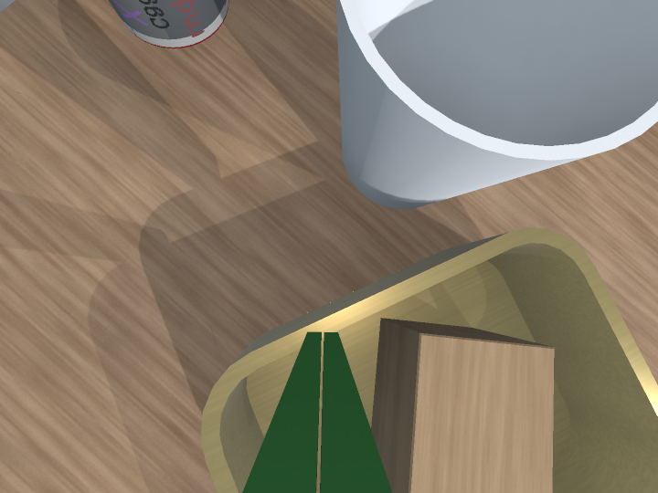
Of the block at x=462, y=410 and the tray at x=487, y=298, the more distant from the viewpoint is the tray.
The distance separating the point at x=36, y=227 and the point at x=292, y=243 is roughly 11 cm.
Between the point at x=292, y=243 and the point at x=232, y=403, the greater distance from the camera belongs to the point at x=292, y=243.
Comparing the point at x=589, y=161 and the cup at x=487, y=89, the more distant object is the point at x=589, y=161.
The actual distance between the point at x=22, y=296 and the point at x=340, y=238 is close to 14 cm.
From the lens, the point at x=642, y=340 is about 16 cm away.
